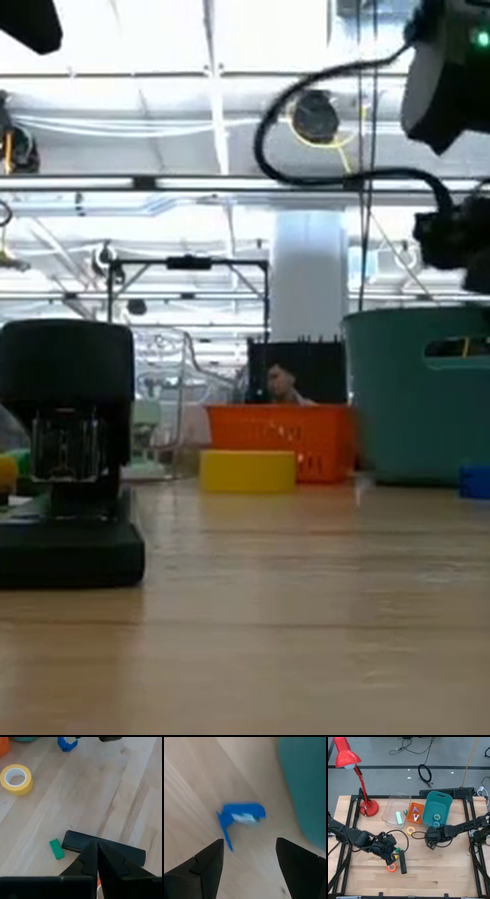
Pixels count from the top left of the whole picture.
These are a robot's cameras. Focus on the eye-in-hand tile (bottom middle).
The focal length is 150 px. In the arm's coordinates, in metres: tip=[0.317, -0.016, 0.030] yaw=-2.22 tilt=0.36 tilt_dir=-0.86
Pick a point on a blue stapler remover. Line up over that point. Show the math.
Blue stapler remover: pixel (239, 817)
Where the gripper would land: (243, 837)
Gap right in the picture ≈ -0.006 m
Gap up in the picture ≈ 0.019 m
Picture right, in the arm's axes = (cos(yaw), sin(yaw)) = (cos(-2.22), sin(-2.22)) = (-0.605, -0.797)
Picture up, in the arm's axes = (-sin(yaw), cos(yaw)) = (0.797, -0.605)
Move = gap right × picture right + gap up × picture up = -0.006 × (-0.605, -0.797) + 0.019 × (0.797, -0.605) = (0.019, -0.007) m
New position = tip + move = (0.317, -0.016) + (0.019, -0.007) = (0.336, -0.023) m
Distance to move = √(0.019² + (-0.007)²) = 0.02025 m
Lined up to begin with (within 0.02 m)? 0.02025 ≥ 0.02, so no
